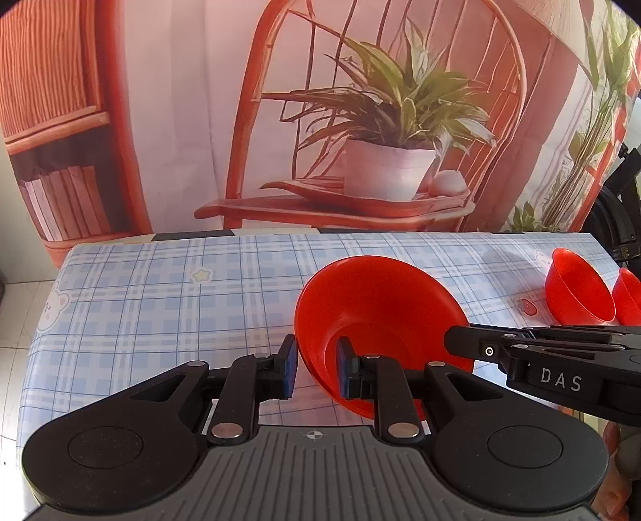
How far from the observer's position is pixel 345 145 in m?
0.32

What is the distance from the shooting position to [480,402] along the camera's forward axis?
0.06 metres

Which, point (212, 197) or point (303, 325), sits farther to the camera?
point (212, 197)

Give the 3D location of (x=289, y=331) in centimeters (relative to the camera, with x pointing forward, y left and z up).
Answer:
(20.7, 1.7, -4.3)

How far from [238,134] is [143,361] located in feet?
0.78

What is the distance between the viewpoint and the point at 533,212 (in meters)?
0.50

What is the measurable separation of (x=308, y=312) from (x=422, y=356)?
8.3 cm

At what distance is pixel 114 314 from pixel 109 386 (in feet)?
0.20

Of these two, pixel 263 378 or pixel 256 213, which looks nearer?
pixel 263 378

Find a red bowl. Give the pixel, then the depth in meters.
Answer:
(381, 317), 0.199 meters

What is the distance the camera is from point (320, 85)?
26.2cm

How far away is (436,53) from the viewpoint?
0.25 m

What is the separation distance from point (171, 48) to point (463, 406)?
0.32 meters

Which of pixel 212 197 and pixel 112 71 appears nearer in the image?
pixel 112 71

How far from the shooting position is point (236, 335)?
19.8 centimetres

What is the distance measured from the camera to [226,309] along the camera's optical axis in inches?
8.36

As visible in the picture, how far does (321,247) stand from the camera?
27.9 centimetres

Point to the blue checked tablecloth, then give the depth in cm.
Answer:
(180, 289), 21.9 cm

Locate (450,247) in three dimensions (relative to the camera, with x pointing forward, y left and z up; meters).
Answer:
(0.309, -0.150, 0.024)
